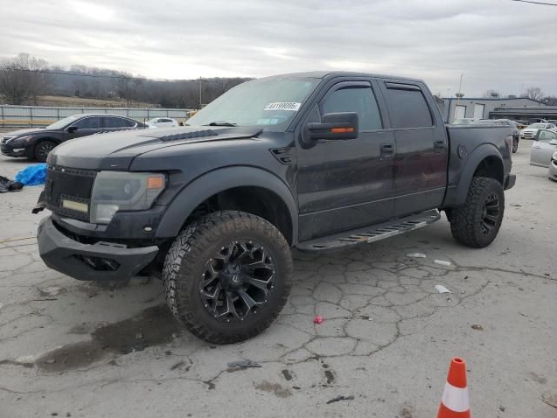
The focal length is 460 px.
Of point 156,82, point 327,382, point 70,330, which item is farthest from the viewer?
point 156,82

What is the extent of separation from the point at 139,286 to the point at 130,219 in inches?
60.0

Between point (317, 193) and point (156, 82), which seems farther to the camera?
point (156, 82)

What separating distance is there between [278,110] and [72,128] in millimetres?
11202

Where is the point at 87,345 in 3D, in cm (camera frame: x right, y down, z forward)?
(-130, 93, 311)

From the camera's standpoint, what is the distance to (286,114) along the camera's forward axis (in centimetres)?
367

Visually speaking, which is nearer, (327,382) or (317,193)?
(327,382)

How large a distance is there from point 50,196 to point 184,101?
4630cm

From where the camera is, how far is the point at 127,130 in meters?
3.89

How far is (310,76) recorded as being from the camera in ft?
13.3

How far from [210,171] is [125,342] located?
132cm

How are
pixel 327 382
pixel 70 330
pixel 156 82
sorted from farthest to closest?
pixel 156 82, pixel 70 330, pixel 327 382

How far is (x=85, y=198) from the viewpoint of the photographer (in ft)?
9.69

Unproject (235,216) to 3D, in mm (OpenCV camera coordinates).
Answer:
(-289, 50, 3092)

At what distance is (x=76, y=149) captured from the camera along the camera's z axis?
319 cm

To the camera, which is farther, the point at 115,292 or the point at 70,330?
the point at 115,292

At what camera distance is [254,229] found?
10.1ft

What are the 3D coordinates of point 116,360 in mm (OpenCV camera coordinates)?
(-1035, 970, 2933)

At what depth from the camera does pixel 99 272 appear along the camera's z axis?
114 inches

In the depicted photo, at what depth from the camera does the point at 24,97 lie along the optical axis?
48163 millimetres

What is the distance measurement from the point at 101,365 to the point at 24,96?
176ft

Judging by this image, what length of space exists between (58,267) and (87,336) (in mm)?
599

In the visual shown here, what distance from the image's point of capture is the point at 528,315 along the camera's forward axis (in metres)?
3.74
